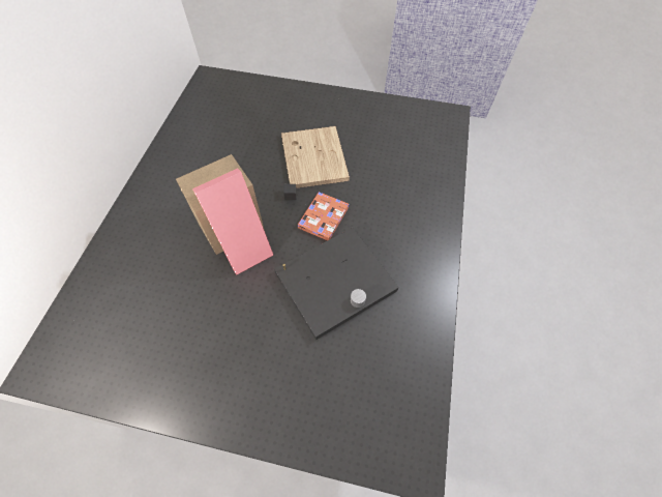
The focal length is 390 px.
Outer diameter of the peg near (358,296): 1.3 in
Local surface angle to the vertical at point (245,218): 19°
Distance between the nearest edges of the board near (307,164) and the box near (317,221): 1.4 in
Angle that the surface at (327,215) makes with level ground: 0°
